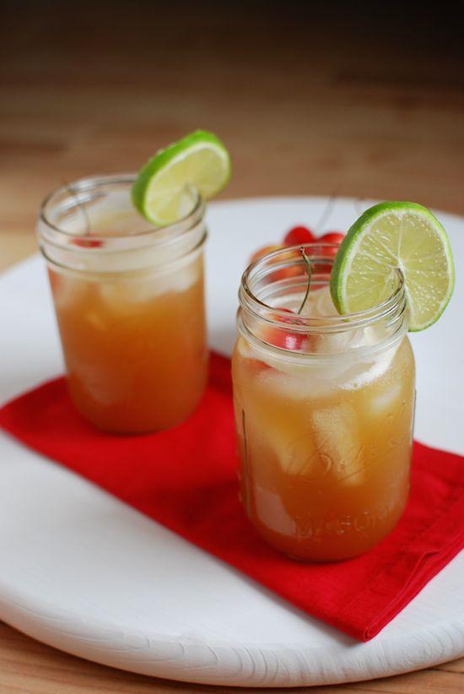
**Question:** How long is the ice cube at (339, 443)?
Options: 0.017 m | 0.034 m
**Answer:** 0.034 m

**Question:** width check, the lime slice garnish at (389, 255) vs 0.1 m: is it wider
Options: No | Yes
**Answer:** No

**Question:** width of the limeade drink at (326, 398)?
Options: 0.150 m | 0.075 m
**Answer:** 0.075 m

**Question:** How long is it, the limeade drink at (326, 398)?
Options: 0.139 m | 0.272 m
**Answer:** 0.139 m

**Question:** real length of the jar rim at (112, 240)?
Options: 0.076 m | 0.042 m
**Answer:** 0.076 m

